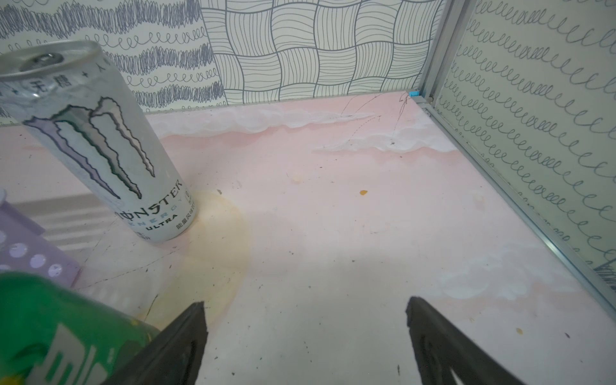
From the end effector fingertips to the green can at (x=67, y=340) it is 9.2 centimetres.
